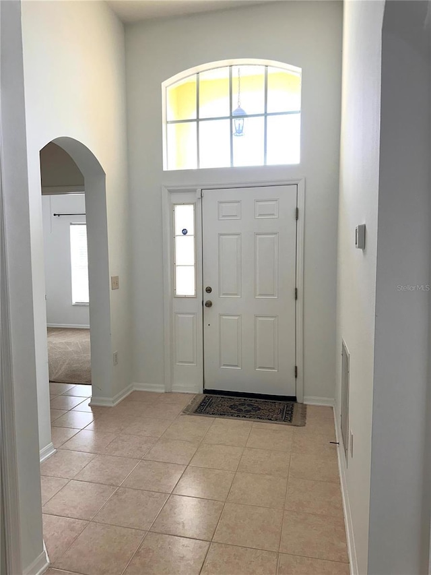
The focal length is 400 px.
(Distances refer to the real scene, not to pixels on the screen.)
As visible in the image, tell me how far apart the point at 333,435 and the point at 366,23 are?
105 inches

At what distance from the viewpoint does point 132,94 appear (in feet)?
12.9

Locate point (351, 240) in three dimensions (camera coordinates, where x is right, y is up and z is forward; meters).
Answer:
(0.75, 0.26, 2.21)

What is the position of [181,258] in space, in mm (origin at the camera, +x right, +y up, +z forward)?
(-341, 290, 4023)

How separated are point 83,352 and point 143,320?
2.27m

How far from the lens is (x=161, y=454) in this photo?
9.33ft

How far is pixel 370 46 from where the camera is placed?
154cm

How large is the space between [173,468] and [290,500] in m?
0.79

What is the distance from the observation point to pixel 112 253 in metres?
3.73

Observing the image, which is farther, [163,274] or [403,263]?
[163,274]

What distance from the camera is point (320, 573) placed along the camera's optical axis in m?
1.77

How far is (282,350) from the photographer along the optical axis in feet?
12.6

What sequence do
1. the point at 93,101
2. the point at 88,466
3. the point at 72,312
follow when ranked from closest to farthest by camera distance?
the point at 88,466 < the point at 93,101 < the point at 72,312

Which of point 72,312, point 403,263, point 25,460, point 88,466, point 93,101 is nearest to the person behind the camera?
point 403,263

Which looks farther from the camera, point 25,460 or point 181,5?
point 181,5

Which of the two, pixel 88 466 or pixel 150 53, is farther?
pixel 150 53

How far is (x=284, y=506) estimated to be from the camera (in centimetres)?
224

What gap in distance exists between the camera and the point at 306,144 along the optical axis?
359cm

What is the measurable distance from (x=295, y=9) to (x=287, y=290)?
2470 millimetres

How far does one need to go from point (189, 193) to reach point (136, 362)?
180cm

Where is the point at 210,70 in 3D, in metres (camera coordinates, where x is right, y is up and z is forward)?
(-0.05, 2.09, 3.87)

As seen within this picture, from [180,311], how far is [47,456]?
5.79ft

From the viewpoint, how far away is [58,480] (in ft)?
8.32
